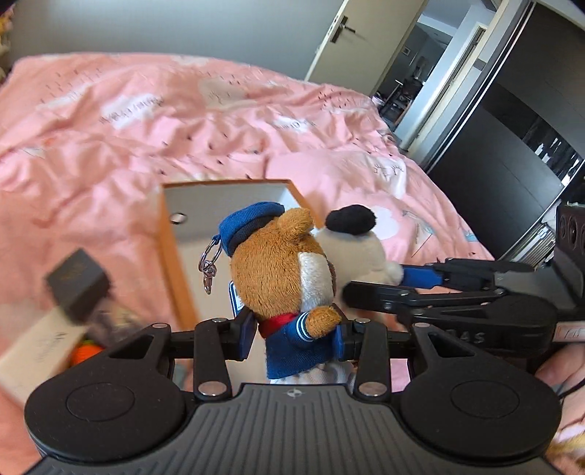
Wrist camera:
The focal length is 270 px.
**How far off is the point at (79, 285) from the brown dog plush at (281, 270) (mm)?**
Straight line: 273 mm.

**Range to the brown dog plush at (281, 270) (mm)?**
About 129 mm.

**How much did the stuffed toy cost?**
Can't tell from the photo

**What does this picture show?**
A black gripper holds a brown and blue stuffed toy over a white container on a bed-like surface covered in pink patterned fabric, with other items lying nearby.

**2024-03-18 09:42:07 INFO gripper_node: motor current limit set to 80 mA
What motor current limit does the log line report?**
80 mA

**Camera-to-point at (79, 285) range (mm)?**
Looks like 245 mm.

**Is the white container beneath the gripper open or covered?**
Open

